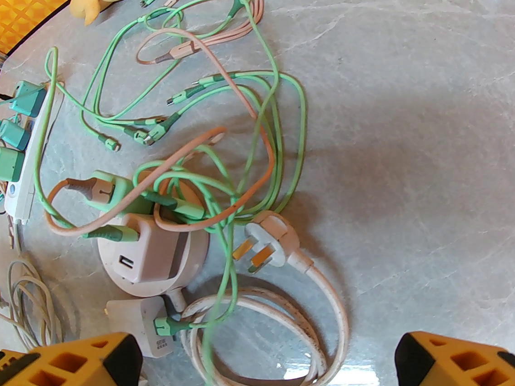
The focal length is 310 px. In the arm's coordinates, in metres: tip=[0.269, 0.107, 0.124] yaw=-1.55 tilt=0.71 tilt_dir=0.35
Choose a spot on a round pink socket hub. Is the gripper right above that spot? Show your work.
Round pink socket hub: at (196, 255)
Going straight down, the gripper lands at: (309, 293)
Offset right in the picture ~ -0.080 m
Offset up in the picture ~ 0.027 m
Picture right, in the arm's axes = (cos(yaw), sin(yaw)) = (cos(-1.55), sin(-1.55)) = (0.021, -1.000)
Picture up, in the arm's axes = (-sin(yaw), cos(yaw)) = (1.000, 0.021)
Move = offset right * picture right + offset up * picture up = -0.080 * (0.021, -1.000) + 0.027 * (1.000, 0.021) = (0.025, 0.081) m
New position = tip + move = (0.269, 0.107) + (0.025, 0.081) = (0.294, 0.188) m
Length of the move = sqrt(0.025**2 + 0.081**2) = 0.085 m
Lined up (within 0.02 m)? 0.085 >= 0.02, so no
